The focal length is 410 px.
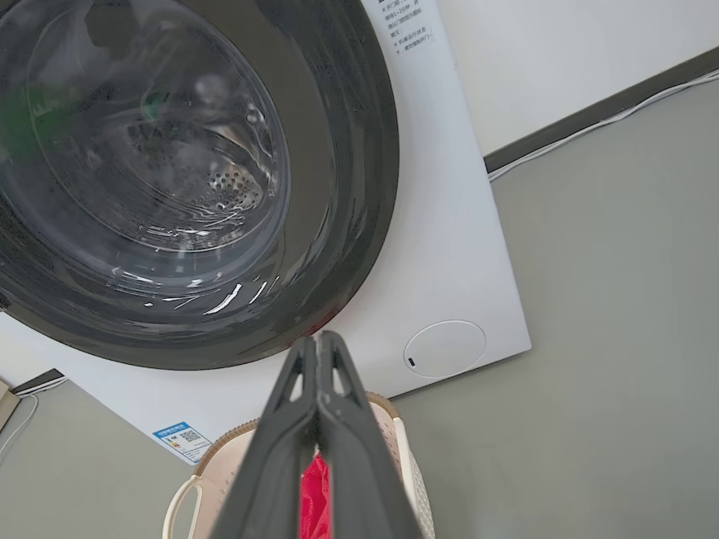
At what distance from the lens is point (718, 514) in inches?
14.39

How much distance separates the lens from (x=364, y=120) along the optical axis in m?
0.357

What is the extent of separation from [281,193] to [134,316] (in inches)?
9.04

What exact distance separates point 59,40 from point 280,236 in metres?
0.254

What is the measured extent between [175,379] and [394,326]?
0.976ft

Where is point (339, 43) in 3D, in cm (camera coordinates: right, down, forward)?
(-1.6, -17.2, 32.4)

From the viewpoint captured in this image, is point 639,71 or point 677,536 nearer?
point 677,536

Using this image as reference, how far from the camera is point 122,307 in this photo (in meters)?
0.446

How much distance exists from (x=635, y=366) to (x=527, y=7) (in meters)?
0.835

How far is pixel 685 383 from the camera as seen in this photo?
0.472m

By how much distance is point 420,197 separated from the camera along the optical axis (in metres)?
0.444

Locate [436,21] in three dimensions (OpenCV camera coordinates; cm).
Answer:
(6.2, -20.3, 36.0)

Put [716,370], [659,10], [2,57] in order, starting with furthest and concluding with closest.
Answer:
1. [659,10]
2. [716,370]
3. [2,57]

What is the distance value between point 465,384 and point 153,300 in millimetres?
439

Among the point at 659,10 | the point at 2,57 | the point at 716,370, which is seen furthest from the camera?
the point at 659,10

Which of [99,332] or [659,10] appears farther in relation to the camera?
[659,10]

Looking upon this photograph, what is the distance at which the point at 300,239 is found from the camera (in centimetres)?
42.1

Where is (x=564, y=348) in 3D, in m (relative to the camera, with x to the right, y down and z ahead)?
(0.276, 0.109, 0.572)

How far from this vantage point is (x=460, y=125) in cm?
41.0

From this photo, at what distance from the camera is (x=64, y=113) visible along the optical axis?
0.373 metres

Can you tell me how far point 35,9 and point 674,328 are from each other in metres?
0.744

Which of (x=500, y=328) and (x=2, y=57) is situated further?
(x=500, y=328)

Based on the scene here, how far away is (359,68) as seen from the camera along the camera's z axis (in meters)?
0.335
